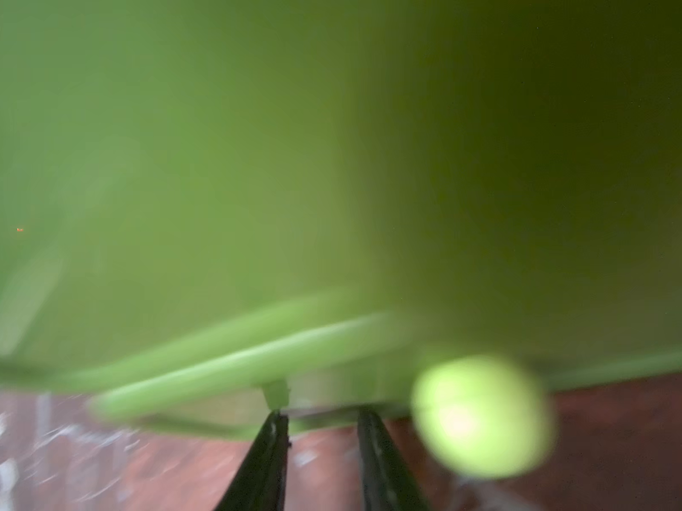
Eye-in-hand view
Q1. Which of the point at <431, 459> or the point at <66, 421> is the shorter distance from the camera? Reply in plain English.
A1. The point at <431, 459> sits closer.

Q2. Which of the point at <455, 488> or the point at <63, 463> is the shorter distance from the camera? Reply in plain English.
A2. The point at <455, 488> sits closer.

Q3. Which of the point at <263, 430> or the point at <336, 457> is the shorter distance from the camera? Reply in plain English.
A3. The point at <263, 430> sits closer.

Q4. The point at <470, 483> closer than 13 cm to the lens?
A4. yes

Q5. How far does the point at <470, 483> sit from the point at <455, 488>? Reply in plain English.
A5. It's about 0.5 cm.

